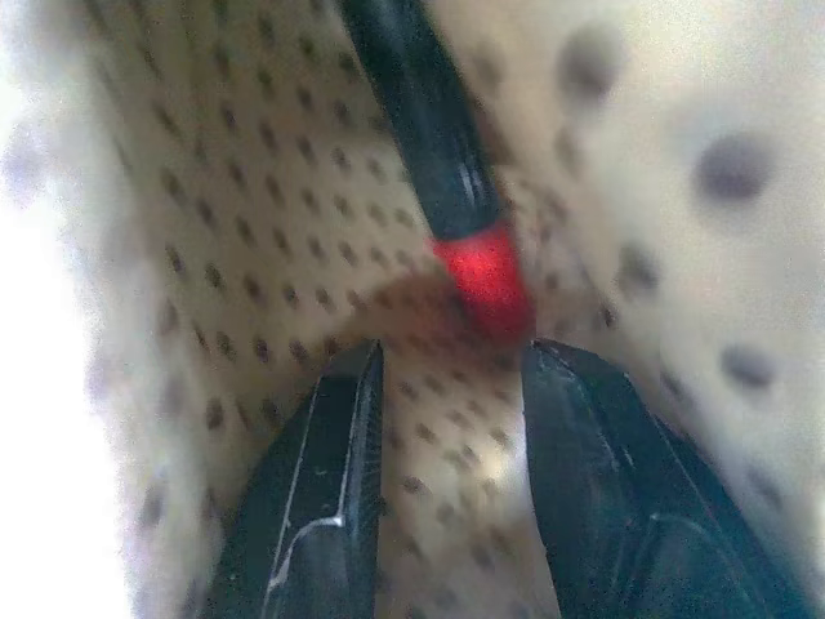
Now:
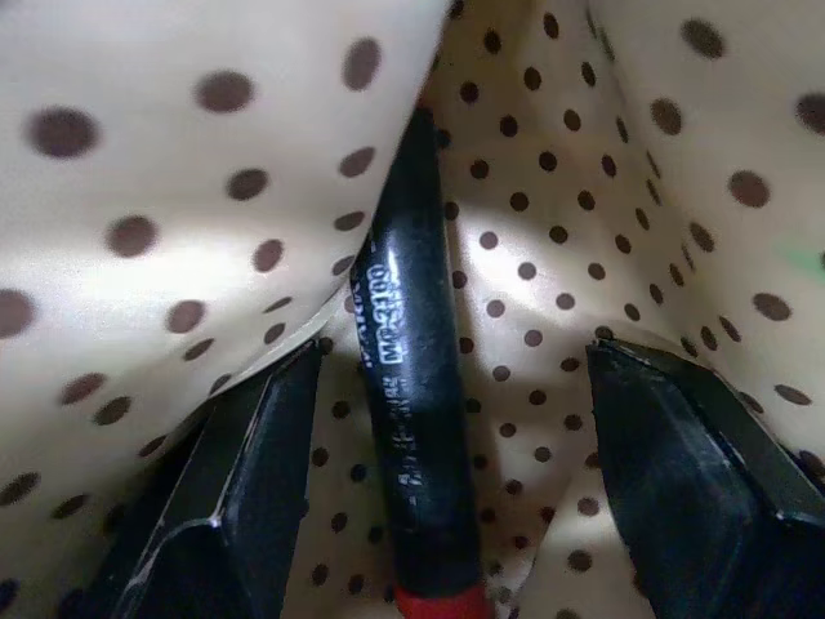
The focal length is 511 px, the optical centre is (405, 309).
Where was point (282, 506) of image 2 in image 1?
on the gripper
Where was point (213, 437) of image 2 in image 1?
on the gripper
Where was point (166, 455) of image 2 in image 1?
on the gripper
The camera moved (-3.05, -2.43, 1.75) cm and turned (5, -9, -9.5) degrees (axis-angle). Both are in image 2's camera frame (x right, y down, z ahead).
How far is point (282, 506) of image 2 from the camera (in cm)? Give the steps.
Same point in image 1: it moves with the camera, so can't triangulate
Depth by eye ≈ 7.5 cm
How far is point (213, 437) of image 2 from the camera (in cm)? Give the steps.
Same point in image 1: it moves with the camera, so can't triangulate
Depth by eye ≈ 6.8 cm
